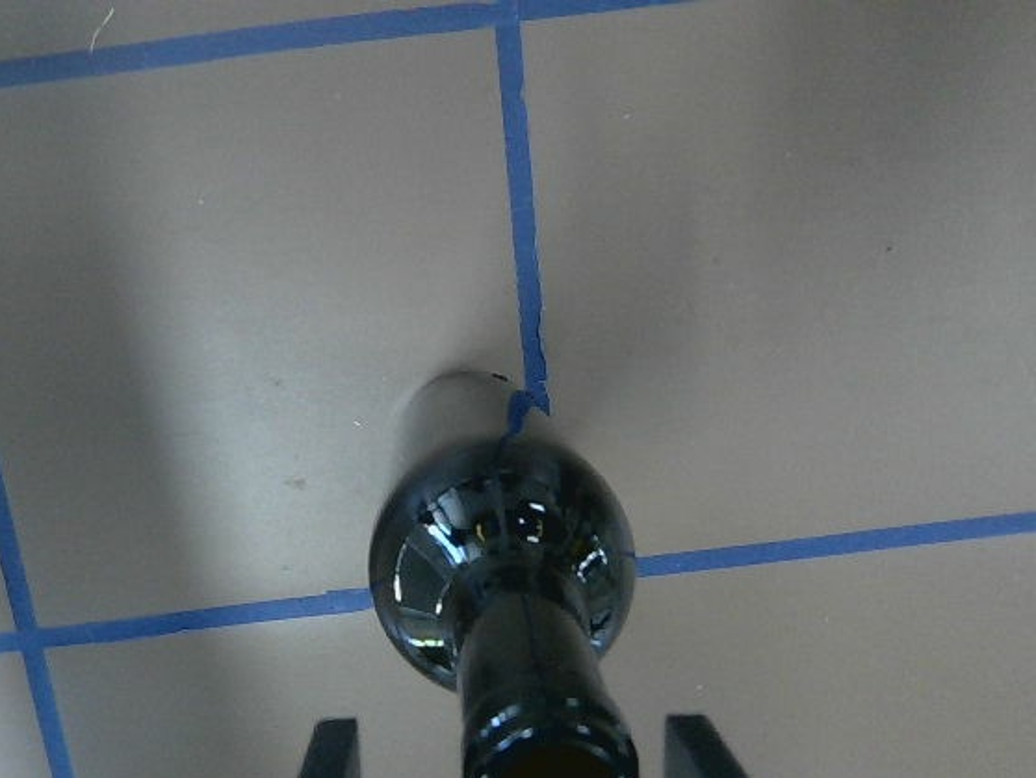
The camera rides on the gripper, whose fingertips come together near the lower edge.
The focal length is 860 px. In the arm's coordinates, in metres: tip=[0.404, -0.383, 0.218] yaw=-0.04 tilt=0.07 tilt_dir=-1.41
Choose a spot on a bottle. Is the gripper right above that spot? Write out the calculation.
Bottle: pixel (502, 567)
Where the gripper would land: (509, 756)
Gap right in the picture: about 0.002 m
Gap up in the picture: about 0.021 m
Picture right, in the arm's axes = (cos(yaw), sin(yaw)) = (cos(-0.04), sin(-0.04)) = (0.999, -0.040)
Picture up, in the arm's axes = (-sin(yaw), cos(yaw)) = (0.040, 0.999)
Move = gap right * picture right + gap up * picture up = 0.002 * (0.999, -0.040) + 0.021 * (0.040, 0.999) = (0.003, 0.021) m
New position = tip + move = (0.404, -0.383) + (0.003, 0.021) = (0.407, -0.362) m
Length of the move = sqrt(0.003^2 + 0.021^2) = 0.021 m
Lined up (within 0.02 m)? 0.021 >= 0.02, so no
